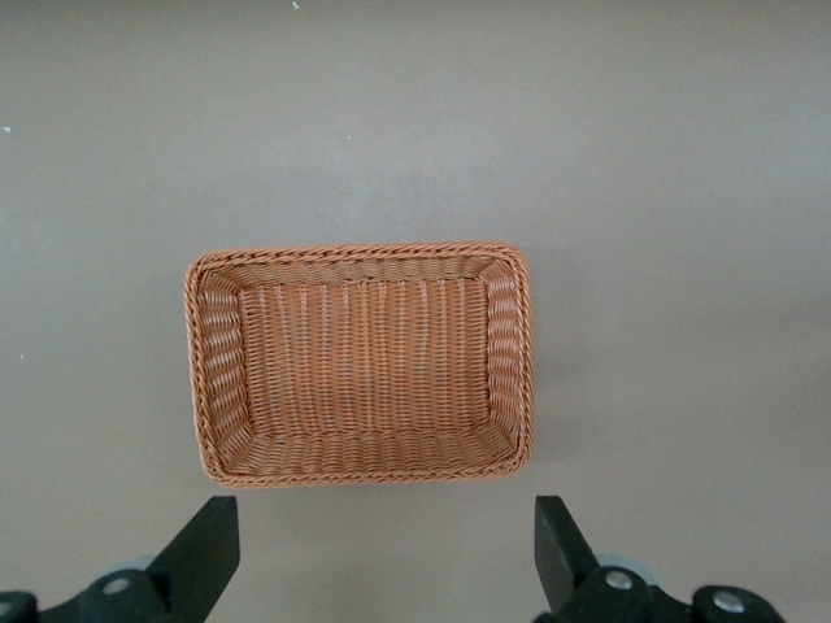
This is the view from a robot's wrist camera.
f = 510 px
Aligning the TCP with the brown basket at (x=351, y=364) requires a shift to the left.
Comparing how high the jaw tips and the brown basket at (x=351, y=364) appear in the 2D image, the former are lower.
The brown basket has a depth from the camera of 22.2 in.
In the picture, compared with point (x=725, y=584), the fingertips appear higher.
